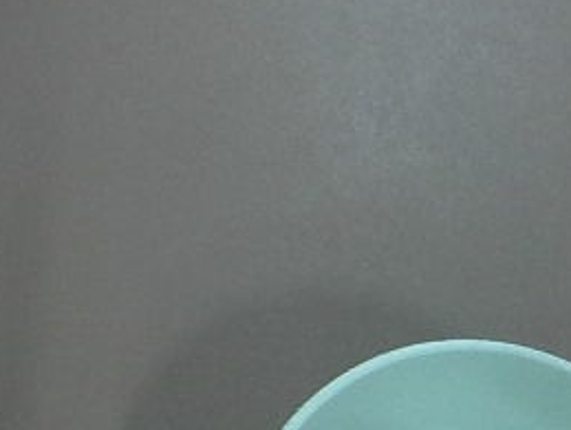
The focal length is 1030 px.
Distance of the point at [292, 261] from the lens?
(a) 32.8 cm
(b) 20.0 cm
a
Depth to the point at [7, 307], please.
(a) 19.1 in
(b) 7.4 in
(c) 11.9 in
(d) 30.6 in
c
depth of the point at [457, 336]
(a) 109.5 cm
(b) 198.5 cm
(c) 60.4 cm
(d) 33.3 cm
d
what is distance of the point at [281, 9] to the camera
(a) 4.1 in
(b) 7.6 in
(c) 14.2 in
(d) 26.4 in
c
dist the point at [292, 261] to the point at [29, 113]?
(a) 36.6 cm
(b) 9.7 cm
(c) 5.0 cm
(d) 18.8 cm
b
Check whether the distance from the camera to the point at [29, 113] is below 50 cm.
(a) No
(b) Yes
b
